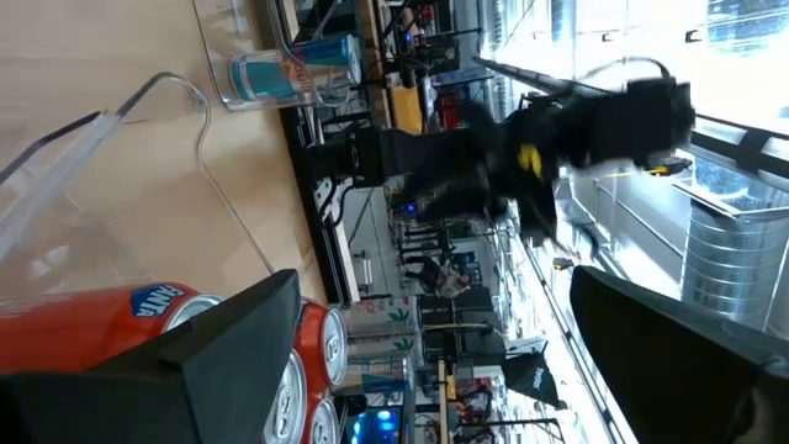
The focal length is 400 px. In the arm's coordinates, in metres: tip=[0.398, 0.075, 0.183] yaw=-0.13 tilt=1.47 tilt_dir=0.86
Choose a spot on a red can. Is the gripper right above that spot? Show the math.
Red can: at (152, 308)
Where the gripper would land: (152, 311)
Offset right in the image ≈ 0.001 m
Offset up in the image ≈ 0.001 m
Image right, in the arm's axes = (cos(yaw), sin(yaw)) = (cos(-0.13), sin(-0.13)) = (0.992, -0.130)
Image up, in the arm's axes = (-sin(yaw), cos(yaw)) = (0.130, 0.992)
Move = offset right * image right + offset up * image up = 0.001 * (0.992, -0.130) + 0.001 * (0.130, 0.992) = (0.001, 0.001) m
Goal = tip + move = (0.398, 0.075) + (0.001, 0.001) = (0.399, 0.076) m
Length of the move = sqrt(0.001^2 + 0.001^2) = 0.001 m
Lined up (within 0.02 m)? 0.001 < 0.02, so yes
